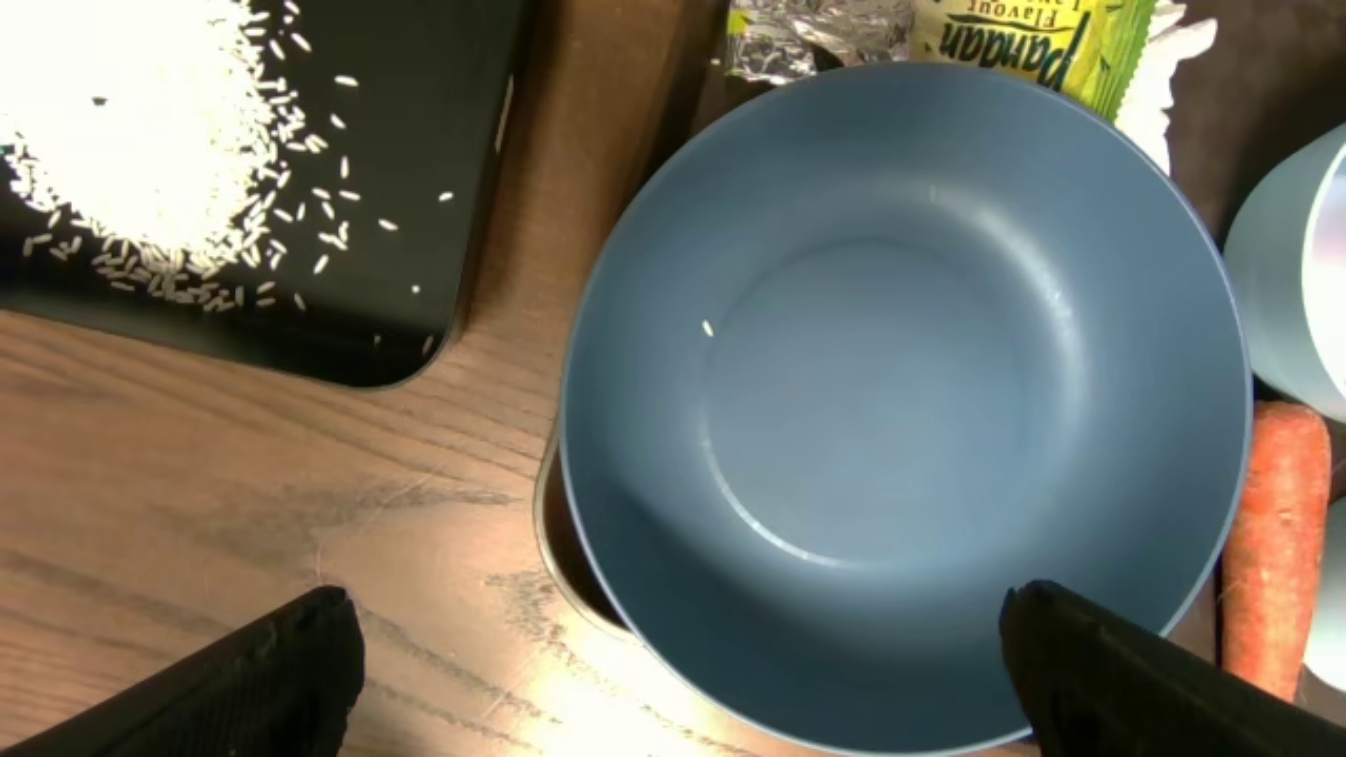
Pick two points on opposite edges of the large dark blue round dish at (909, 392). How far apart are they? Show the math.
Actual size ≈ 20.2 cm
Edges: (618, 610), (1185, 202)
Apparent size = √((1185 − 618)² + (610 − 202)²) = 699 px
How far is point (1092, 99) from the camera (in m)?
0.207
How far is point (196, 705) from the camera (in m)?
0.069
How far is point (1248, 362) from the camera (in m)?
0.196
